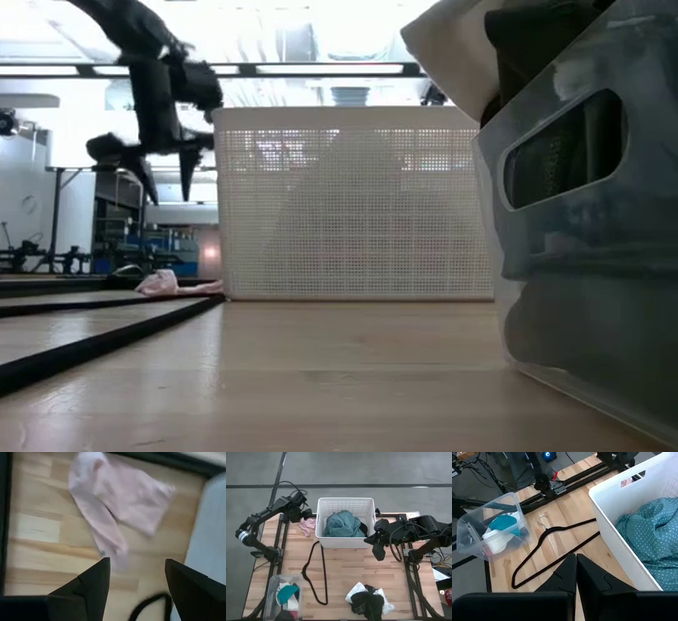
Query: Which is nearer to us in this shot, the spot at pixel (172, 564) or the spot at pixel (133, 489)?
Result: The spot at pixel (172, 564) and the spot at pixel (133, 489) differ in depth, and the closer of them is the spot at pixel (172, 564).
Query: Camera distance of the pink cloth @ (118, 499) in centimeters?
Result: From the viewpoint of this photo, the pink cloth @ (118, 499) is 22 cm away.
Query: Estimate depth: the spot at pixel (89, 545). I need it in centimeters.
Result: From where the picture was taken, the spot at pixel (89, 545) is about 23 cm away.
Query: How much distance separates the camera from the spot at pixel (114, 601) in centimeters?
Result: The distance from the camera to the spot at pixel (114, 601) is 25 cm.
